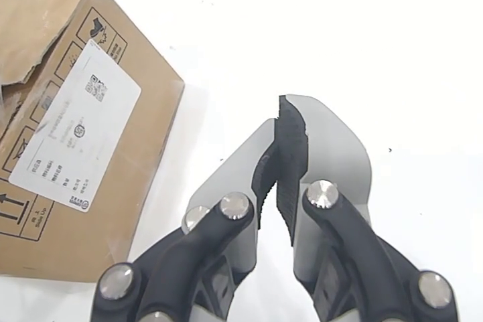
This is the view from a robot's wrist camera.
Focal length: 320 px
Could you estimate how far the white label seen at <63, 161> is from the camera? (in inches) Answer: 9.8 inches
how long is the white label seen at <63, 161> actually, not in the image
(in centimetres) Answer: 12.7 centimetres
